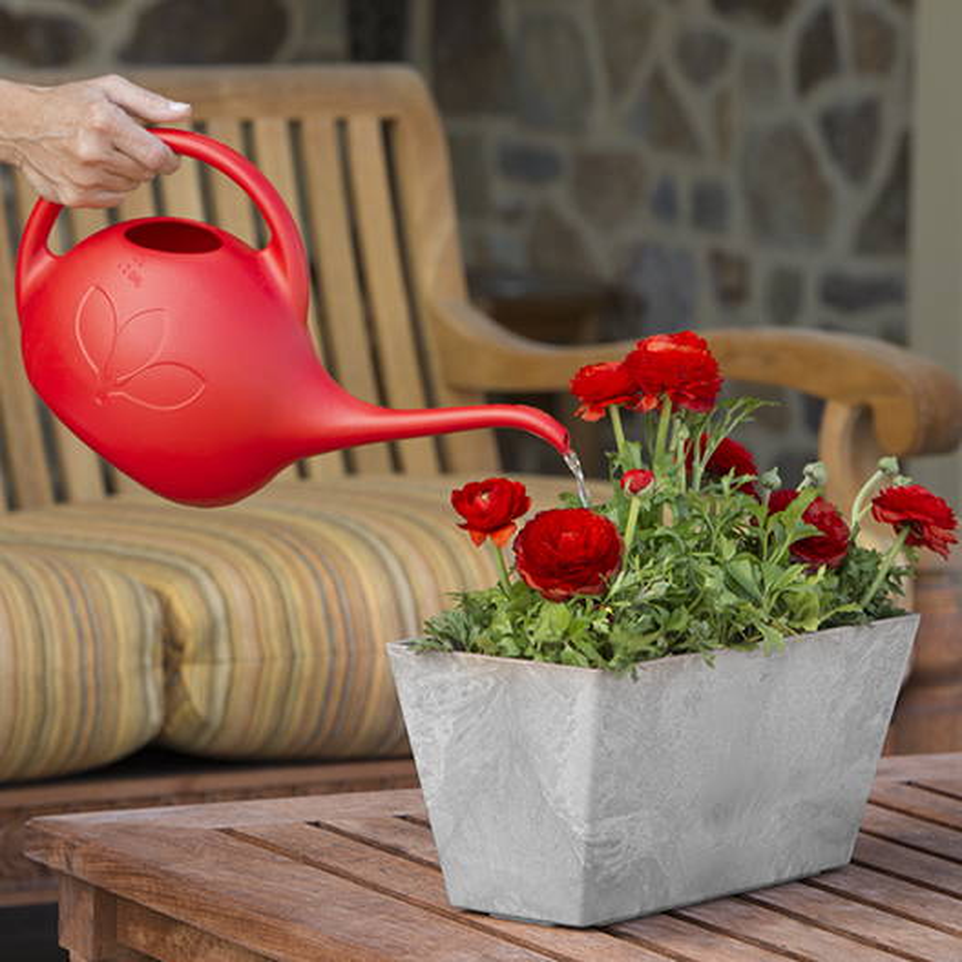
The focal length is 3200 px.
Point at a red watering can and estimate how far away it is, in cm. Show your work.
Location: (203, 349)
Opposite edges: (17, 272), (564, 453)
Size in the image = √((564 - 17)² + (453 - 272)²) = 576 px
Actual size ≈ 41.9 cm
Depth = focal length · actual size / size in the image = 3200 · 41.9 / 576 = 232.8 cm
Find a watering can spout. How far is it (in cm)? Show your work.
Location: (418, 424)
Opposite edges: (305, 426), (559, 422)
Size in the image = √((559 - 305)² + (426 - 422)²) = 254 px
Actual size ≈ 18.5 cm
Depth = focal length · actual size / size in the image = 3200 · 18.5 / 254 = 233.1 cm
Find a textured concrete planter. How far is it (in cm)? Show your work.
Location: (648, 773)
Opposite edges: (426, 798), (882, 740)
Size in the image = √((882 - 426)² + (798 - 740)²) = 460 px
Actual size ≈ 31.4 cm
Depth = focal length · actual size / size in the image = 3200 · 31.4 / 460 = 218.4 cm
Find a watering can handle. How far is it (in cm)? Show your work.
Location: (232, 168)
Opposite edges: (24, 227), (291, 216)
Size in the image = √((291 - 24)² + (227 - 216)²) = 267 px
Actual size ≈ 19.7 cm
Depth = focal length · actual size / size in the image = 3200 · 19.7 / 267 = 236.1 cm
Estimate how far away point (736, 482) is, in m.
2.270
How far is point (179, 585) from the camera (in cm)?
300.0
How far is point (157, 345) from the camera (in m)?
2.298
